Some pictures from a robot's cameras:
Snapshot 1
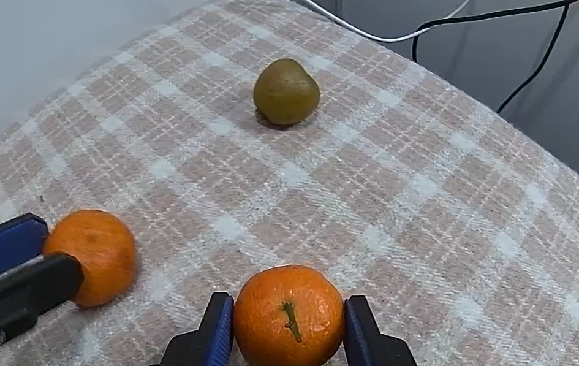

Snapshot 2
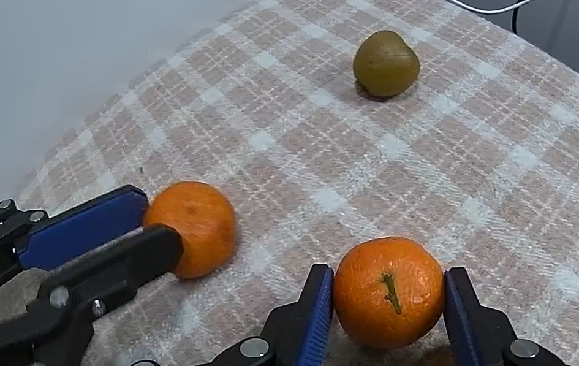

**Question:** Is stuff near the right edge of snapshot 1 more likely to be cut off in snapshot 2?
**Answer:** yes

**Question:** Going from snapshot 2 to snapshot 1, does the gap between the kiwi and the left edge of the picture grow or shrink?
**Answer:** shrink

